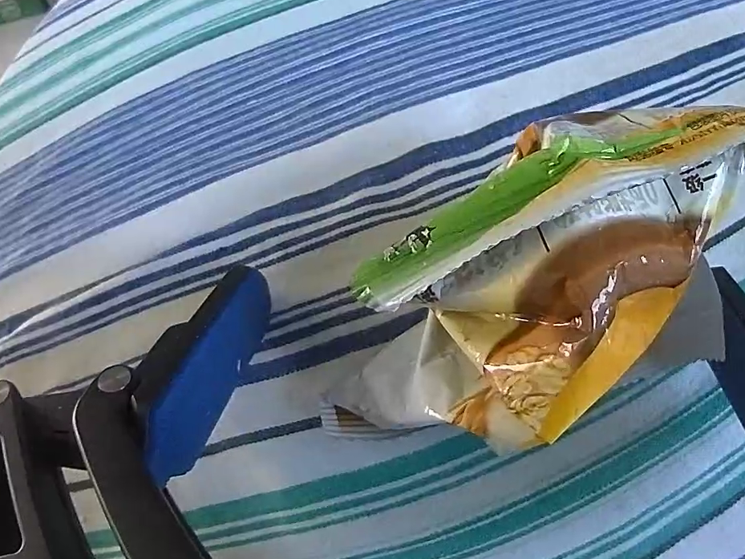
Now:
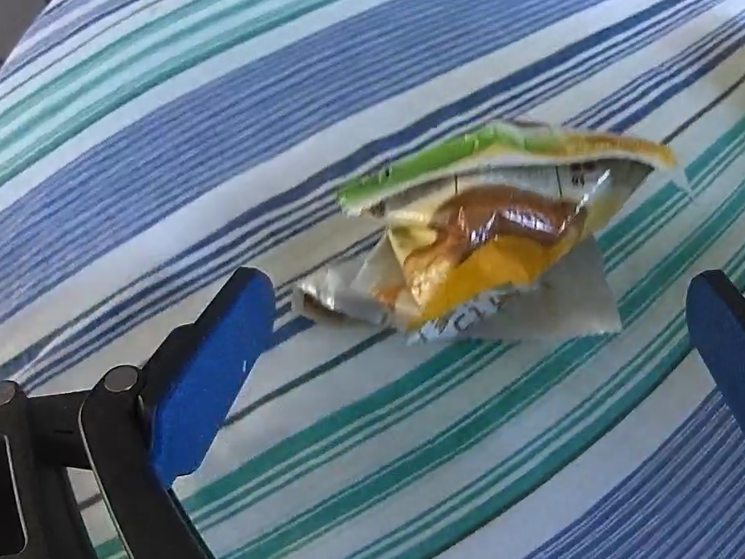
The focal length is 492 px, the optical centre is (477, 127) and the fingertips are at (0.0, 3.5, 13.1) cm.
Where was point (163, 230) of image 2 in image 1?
[166, 216]
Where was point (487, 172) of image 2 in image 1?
[581, 209]
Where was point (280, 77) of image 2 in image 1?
[333, 51]
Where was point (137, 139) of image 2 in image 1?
[160, 105]
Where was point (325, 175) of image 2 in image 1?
[363, 179]
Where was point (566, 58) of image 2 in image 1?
[684, 67]
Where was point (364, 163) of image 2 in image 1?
[415, 171]
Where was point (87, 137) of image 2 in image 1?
[113, 96]
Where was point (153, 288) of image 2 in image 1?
[144, 280]
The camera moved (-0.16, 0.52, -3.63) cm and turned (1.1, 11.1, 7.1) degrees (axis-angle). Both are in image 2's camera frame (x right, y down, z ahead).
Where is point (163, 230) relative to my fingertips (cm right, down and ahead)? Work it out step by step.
Same point in image 1: (166, 216)
Lens distortion: significant, but it mostly cancels in the depth
With the camera's turn undone = (166, 216) rotated by (-1.1, -11.1, -7.1) degrees = (27, 292)
Parallax in x = 27 - 163 = -136 px
Pixels from centre = 27 - 477 = -450 px
Depth = (focal length · move right - pixels from centre · move ahead) / parallax = (492 · (-0.16) - (-450) · (-3.63)) / (-136) = (-78.72 - 1633.5) / (-136) = -1712.22 / (-136) = 12.6 cm
Right of the camera ≈ -9.6 cm
Down from the camera ≈ 3.1 cm
Offset = (right, down, depth) - fingertips = (-9.6, 3.1, 12.6) - (0.0, 3.5, 13.1) = (-9.6, -0.4, -0.5) cm
Between the fingers? no
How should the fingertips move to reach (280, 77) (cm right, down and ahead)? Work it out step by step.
Same point in image 1: (333, 51)
Lens distortion: too large to triangulate
Depth by eye ≈ 17.4 cm
Right of the camera ≈ -7.4 cm
Down from the camera ≈ -1.9 cm
Offset = (right, down, depth) - fingertips = (-7.4, -1.9, 17.4) - (0.0, 3.5, 13.1) = (-7.4, -5.4, 4.3) cm
Between the fingers? no
